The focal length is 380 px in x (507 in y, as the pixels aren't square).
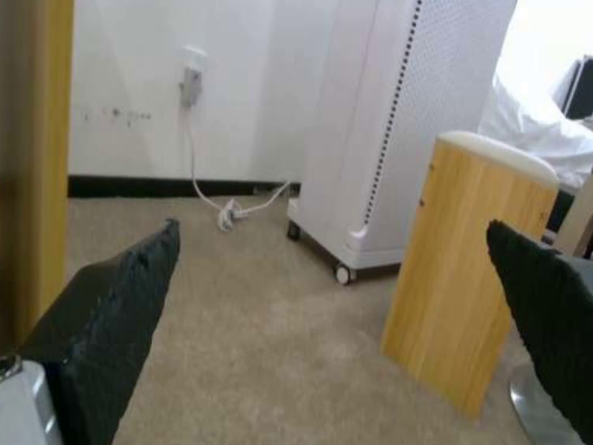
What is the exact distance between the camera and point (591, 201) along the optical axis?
1334mm

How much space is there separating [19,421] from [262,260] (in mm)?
1058

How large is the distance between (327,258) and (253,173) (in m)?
0.454

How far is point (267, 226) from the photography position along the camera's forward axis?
134.6 centimetres

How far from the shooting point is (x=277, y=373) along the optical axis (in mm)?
742

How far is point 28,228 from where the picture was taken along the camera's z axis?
499 mm

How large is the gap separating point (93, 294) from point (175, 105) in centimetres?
125.7

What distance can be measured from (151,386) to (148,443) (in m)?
0.097

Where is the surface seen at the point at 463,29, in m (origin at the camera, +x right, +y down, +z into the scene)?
(0.503, -0.437, 1.136)

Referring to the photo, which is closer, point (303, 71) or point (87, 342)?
point (87, 342)

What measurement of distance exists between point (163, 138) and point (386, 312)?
828mm

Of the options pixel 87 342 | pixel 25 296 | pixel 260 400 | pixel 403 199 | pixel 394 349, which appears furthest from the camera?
pixel 403 199

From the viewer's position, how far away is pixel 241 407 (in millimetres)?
642

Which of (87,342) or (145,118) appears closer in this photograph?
(87,342)

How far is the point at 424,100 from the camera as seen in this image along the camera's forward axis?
3.652 ft

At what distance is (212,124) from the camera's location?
135.9cm

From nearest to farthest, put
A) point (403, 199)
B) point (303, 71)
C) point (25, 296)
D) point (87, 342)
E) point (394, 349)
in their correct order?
point (87, 342), point (25, 296), point (394, 349), point (403, 199), point (303, 71)

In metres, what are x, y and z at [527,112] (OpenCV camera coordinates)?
(1.170, -0.417, 1.885)

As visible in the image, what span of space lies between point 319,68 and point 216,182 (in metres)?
0.568

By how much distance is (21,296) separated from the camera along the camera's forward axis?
0.546 meters

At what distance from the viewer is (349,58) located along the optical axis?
3.678 feet

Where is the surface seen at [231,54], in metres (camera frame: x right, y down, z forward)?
(-0.223, -0.435, 1.327)

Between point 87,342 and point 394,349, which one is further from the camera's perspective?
point 394,349
